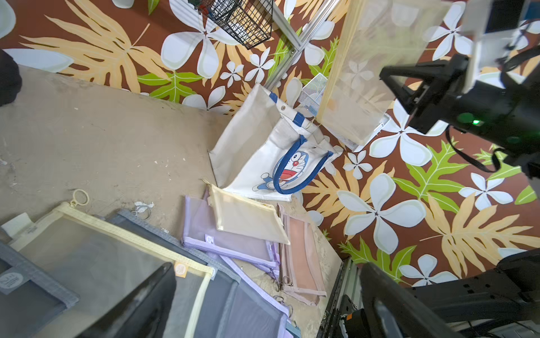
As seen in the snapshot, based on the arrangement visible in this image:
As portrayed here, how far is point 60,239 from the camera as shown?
235 mm

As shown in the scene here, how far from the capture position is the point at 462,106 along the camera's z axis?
245mm

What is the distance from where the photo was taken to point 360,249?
714 millimetres

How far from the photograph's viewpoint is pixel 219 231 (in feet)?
1.233

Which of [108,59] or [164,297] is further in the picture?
[108,59]

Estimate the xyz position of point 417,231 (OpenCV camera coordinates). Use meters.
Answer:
(0.489, 0.198, 0.620)

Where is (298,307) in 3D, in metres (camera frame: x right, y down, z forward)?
(0.065, 0.290, 0.417)

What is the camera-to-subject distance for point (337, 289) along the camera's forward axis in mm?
555

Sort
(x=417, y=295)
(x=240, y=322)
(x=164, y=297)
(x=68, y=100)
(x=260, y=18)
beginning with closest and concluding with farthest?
1. (x=164, y=297)
2. (x=240, y=322)
3. (x=68, y=100)
4. (x=417, y=295)
5. (x=260, y=18)

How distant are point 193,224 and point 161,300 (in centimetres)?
28.6

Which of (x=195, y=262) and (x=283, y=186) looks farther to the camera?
(x=283, y=186)

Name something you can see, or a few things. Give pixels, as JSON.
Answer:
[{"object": "cream mesh pencil pouch", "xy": [362, 67]}]

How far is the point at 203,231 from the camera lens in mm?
352

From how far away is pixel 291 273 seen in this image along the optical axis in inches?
17.50

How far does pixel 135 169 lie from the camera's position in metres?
0.365

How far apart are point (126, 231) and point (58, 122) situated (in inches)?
9.03

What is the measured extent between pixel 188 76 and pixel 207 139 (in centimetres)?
19.3

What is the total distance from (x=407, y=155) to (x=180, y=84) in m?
0.765
